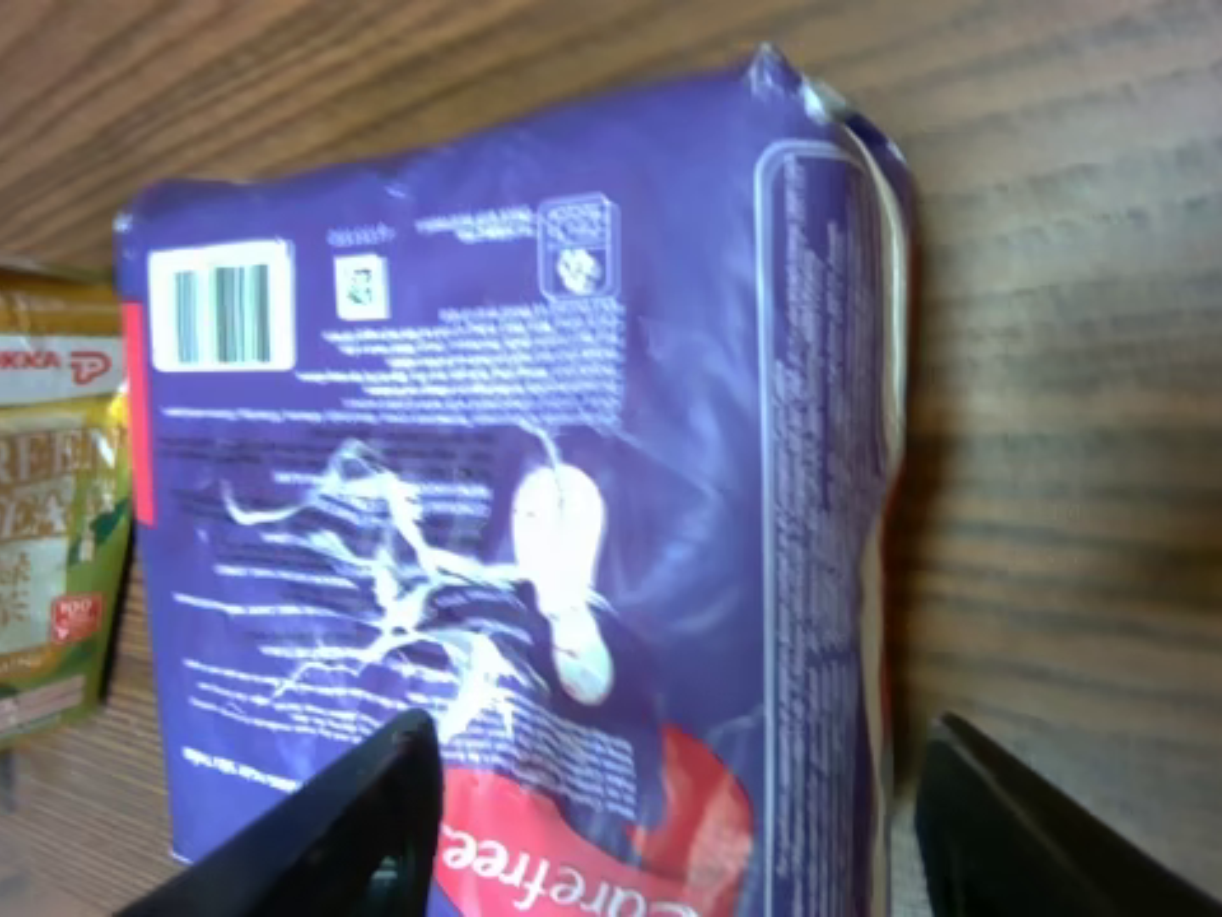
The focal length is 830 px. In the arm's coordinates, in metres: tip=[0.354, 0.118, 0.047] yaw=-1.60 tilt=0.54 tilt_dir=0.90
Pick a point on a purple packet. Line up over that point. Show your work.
Purple packet: at (515, 385)
Spot straight below the gripper: (703, 729)
Error right in the picture ≈ -0.028 m
Error up in the picture ≈ 0.042 m
Picture right, in the arm's axes = (cos(yaw), sin(yaw)) = (cos(-1.60), sin(-1.60)) = (-0.029, -1.000)
Picture up, in the arm's axes = (-sin(yaw), cos(yaw)) = (1.000, -0.029)
Move = error right · picture right + error up · picture up = -0.028 · (-0.029, -1.000) + 0.042 · (1.000, -0.029) = (0.043, 0.027) m
Goal = tip + move = (0.354, 0.118) + (0.043, 0.027) = (0.397, 0.145) m
Length of the move = √(0.043² + 0.027²) = 0.051 m
Lined up before moving (within 0.02 m)? 0.051 ≥ 0.02, so no
